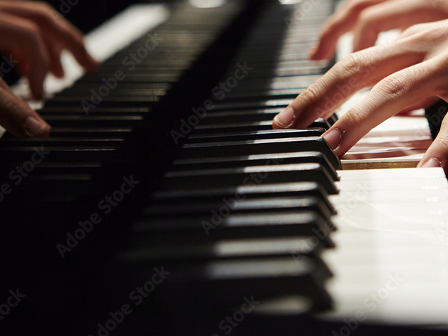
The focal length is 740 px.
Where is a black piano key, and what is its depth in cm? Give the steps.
Pixel: (230, 228)
Edge pixels: (130, 232), (332, 224)
Apparent span = sqrt((332 - 130)^2 + (232 - 224)^2) = 202 px
True span: about 9.0 cm
Depth = focal length * true span / apparent span = 740 * 9.0 / 202 = 33.0 cm
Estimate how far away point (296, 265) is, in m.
0.300
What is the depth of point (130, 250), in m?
0.324
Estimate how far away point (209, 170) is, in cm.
37.6
